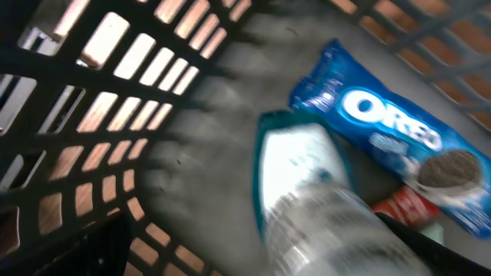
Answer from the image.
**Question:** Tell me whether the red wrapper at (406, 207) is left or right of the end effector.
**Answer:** That's right.

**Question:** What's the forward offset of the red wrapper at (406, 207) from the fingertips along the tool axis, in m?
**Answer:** 0.091 meters more.

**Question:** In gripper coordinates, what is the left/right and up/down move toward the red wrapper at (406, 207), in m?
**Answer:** You'd move 0.135 meters to the right and 0.072 meters down.

